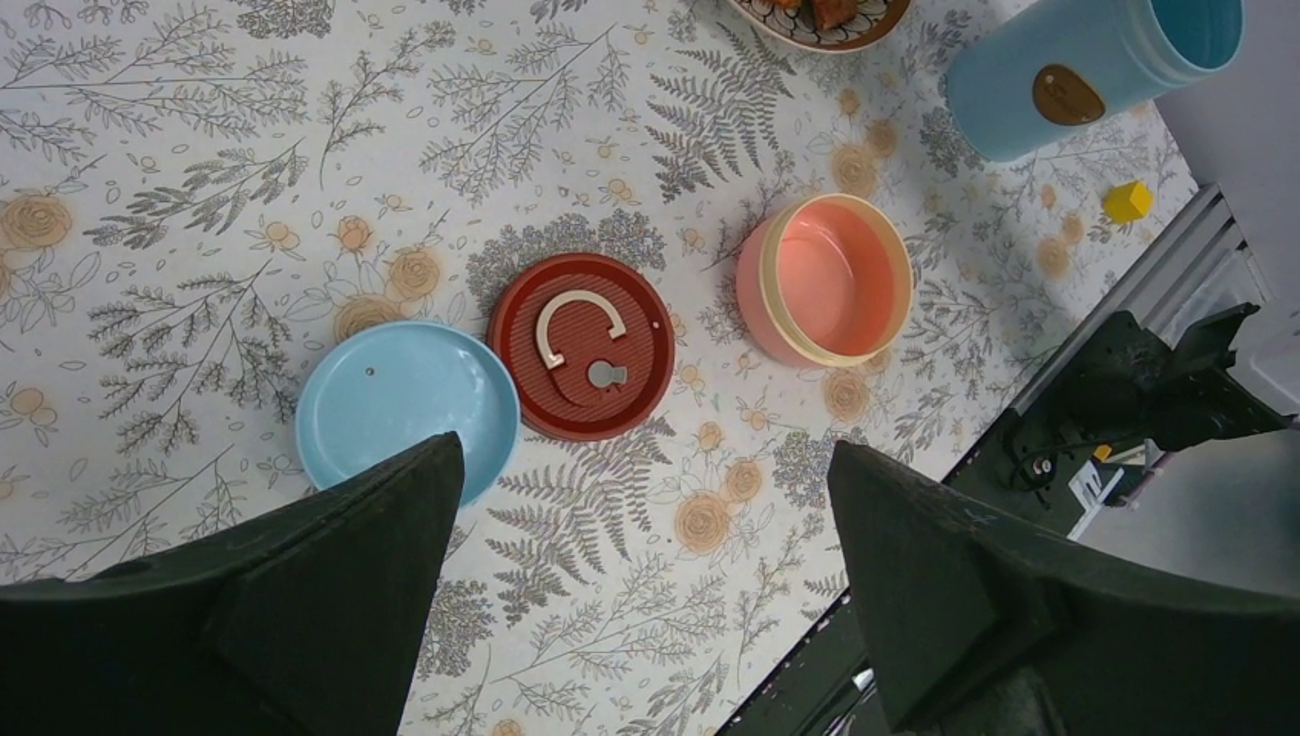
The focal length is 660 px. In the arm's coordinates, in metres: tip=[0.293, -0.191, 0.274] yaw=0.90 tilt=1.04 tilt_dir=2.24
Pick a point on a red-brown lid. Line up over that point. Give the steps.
Red-brown lid: at (580, 330)
Spot straight below the gripper: (491, 457)
Gap right in the image ~ 0.051 m
Gap up in the image ~ 0.076 m
Image right, in the arm's axes = (cos(yaw), sin(yaw)) = (cos(0.90), sin(0.90)) = (0.622, 0.783)
Image up, in the arm's axes = (-sin(yaw), cos(yaw)) = (-0.783, 0.622)
Move = gap right * image right + gap up * image up = 0.051 * (0.622, 0.783) + 0.076 * (-0.783, 0.622) = (-0.028, 0.087) m
New position = tip + move = (0.293, -0.191) + (-0.028, 0.087) = (0.265, -0.104) m
Distance to move = sqrt((-0.028)**2 + 0.087**2) = 0.091 m
Lined up before the move (within 0.02 m)? 0.091 >= 0.02, so no
